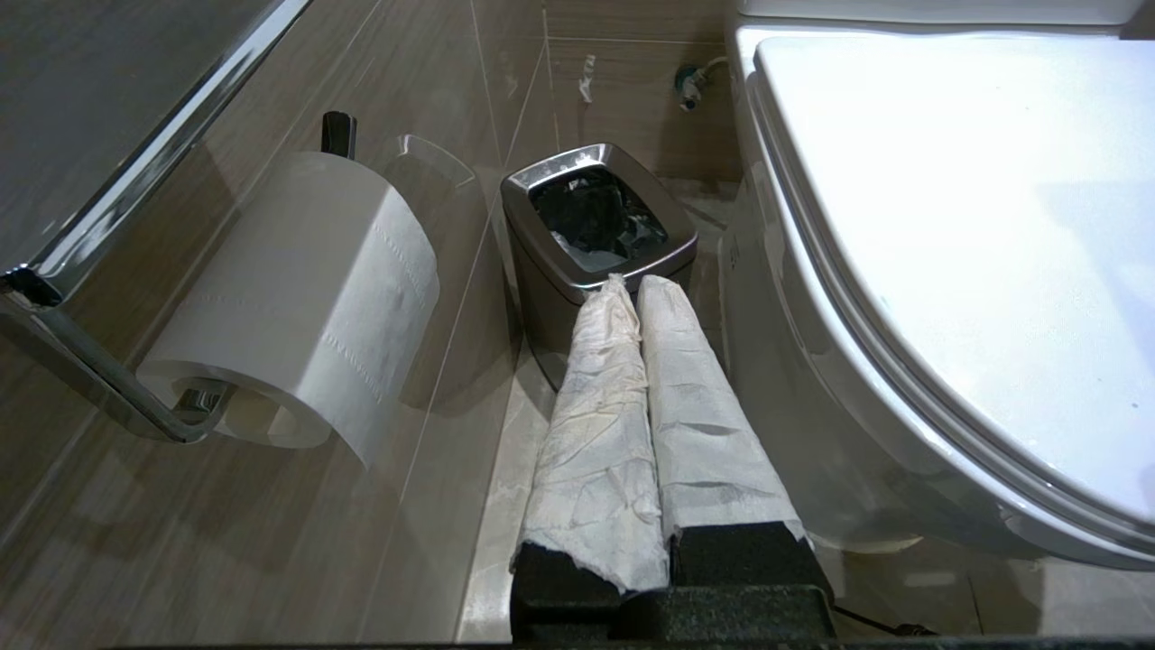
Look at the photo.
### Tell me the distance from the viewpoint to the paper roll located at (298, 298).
roughly 0.198 m

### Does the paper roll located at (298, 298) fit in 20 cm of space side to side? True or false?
true

